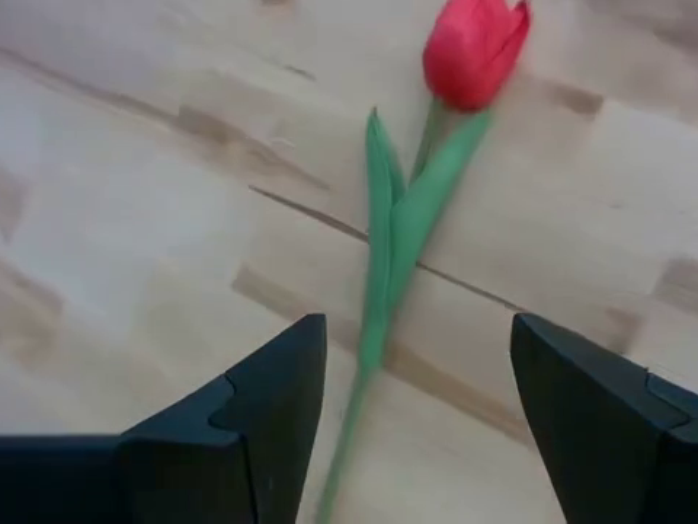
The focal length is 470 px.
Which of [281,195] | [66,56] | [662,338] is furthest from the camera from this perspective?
[66,56]

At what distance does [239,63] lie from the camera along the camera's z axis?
0.736 feet

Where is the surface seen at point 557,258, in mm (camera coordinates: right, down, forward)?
(79, -1, 173)

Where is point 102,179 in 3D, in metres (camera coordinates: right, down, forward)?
(-0.123, -0.041, 0.246)

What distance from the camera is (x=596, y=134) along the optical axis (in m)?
0.172

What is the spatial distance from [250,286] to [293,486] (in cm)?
14.2

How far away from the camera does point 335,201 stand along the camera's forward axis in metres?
0.204

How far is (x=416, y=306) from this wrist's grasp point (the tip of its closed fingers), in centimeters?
8.2

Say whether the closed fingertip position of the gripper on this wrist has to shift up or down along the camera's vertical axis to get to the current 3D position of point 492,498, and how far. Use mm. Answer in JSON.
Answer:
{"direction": "down", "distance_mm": 72}

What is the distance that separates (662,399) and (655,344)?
0.384ft

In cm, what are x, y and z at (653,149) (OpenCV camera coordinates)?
(11.2, -4.2, 16.5)

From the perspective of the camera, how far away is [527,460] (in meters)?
0.172

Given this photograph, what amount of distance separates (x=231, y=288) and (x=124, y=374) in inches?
2.76

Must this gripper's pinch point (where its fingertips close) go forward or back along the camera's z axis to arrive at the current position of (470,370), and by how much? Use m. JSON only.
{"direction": "forward", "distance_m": 0.073}

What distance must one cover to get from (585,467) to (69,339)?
0.810 ft

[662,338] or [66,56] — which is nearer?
[662,338]

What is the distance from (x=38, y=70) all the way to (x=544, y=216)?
27.0 centimetres

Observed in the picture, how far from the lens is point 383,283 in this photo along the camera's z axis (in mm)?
192

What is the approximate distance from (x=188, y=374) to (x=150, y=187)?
0.091m

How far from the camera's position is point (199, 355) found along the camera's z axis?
221 mm

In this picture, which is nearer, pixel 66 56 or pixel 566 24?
pixel 566 24

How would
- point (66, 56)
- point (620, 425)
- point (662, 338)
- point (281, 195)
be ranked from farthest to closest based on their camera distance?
point (66, 56) > point (281, 195) > point (662, 338) > point (620, 425)

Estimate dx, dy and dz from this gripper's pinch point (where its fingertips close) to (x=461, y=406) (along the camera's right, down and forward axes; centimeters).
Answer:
(2.5, 3.8, 7.4)

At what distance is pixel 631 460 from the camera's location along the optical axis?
0.206ft

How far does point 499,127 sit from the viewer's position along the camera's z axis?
184 millimetres

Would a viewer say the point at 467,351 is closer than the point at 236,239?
Yes

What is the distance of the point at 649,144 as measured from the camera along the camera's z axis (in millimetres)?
165
